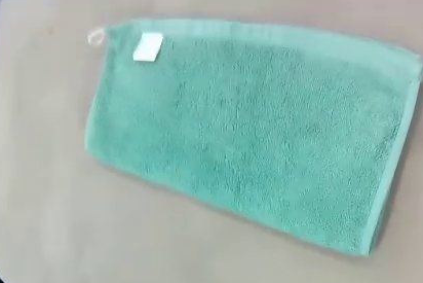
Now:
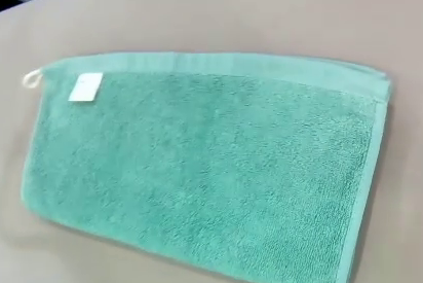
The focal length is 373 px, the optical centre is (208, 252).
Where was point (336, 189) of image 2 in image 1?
[369, 157]
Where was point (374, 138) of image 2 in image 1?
[406, 113]
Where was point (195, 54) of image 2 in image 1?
[250, 24]
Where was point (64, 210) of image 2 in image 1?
[124, 158]
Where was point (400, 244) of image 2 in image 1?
out of view
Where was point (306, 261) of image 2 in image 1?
[337, 218]
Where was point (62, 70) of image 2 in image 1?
[126, 31]
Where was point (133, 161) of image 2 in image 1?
[190, 117]
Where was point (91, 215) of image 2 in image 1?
[149, 164]
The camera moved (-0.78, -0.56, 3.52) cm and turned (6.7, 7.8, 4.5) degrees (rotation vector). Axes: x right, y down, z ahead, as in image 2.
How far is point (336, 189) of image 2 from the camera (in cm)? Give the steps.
In image 1: (369, 157)
Lens distortion: too large to triangulate
Depth ≈ 24.8 cm
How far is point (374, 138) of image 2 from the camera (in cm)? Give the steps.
In image 1: (406, 113)
Lens distortion: too large to triangulate
Depth ≈ 22.7 cm
